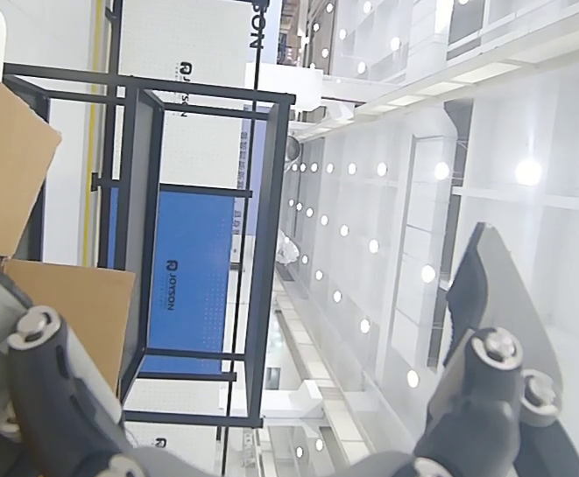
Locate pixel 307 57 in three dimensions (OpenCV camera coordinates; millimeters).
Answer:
(284, -2764, 6250)

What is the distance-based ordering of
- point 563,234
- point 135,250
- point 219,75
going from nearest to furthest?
point 135,250
point 219,75
point 563,234

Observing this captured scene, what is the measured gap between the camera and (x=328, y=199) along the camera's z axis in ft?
22.462

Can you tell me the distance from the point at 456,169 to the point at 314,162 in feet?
7.606

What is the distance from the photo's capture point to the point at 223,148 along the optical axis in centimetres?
301.1

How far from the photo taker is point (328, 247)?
6906 mm

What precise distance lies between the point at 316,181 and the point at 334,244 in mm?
1059

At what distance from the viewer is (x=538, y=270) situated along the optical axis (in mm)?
4336

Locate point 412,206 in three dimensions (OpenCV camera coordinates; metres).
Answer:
(1.636, -0.436, 5.671)

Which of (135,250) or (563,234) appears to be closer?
(135,250)

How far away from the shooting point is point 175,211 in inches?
119.52

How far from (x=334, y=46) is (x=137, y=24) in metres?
4.076

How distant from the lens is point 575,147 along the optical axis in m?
4.068

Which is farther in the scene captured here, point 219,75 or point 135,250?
point 219,75

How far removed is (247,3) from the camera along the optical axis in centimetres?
287.8

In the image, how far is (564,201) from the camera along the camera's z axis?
4074mm

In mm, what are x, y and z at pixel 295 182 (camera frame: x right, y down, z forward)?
(97, -909, 6799)

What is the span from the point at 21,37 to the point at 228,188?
162.3 cm

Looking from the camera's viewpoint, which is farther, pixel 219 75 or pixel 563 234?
pixel 563 234

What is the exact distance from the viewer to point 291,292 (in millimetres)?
7157

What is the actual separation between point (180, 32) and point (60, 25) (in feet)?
3.058

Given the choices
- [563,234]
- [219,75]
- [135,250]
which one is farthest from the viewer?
[563,234]

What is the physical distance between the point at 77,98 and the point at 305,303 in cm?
621.7
